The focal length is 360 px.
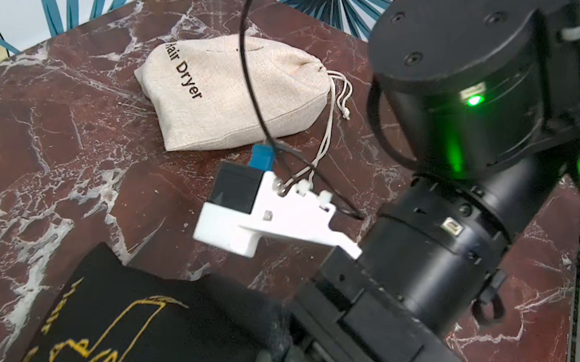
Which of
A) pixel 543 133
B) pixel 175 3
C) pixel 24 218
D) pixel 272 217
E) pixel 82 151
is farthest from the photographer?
pixel 175 3

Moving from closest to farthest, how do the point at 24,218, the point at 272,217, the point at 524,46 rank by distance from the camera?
1. the point at 524,46
2. the point at 272,217
3. the point at 24,218

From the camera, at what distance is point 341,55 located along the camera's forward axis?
1.866ft

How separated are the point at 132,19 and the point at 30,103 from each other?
0.697 ft

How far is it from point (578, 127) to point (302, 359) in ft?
0.444

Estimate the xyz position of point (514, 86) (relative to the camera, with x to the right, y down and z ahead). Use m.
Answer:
(0.077, -0.031, 0.125)

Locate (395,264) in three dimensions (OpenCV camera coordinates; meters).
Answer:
(0.048, 0.035, 0.169)

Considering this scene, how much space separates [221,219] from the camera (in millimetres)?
194

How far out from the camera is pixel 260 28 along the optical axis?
0.584 metres

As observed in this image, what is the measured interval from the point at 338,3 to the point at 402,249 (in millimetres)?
601

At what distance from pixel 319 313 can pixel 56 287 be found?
268mm

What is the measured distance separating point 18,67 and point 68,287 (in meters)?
0.325

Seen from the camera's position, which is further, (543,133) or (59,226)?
(59,226)

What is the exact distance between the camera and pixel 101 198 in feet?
1.190

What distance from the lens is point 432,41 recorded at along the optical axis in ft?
0.432

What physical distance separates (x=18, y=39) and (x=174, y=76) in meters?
0.292

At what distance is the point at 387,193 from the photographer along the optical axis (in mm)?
417

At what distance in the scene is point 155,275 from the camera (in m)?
0.302

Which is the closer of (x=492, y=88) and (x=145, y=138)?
(x=492, y=88)

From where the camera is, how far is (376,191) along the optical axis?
0.417 metres

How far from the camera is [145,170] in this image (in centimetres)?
39.0

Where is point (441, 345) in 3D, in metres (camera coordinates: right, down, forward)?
(0.056, 0.057, 0.139)
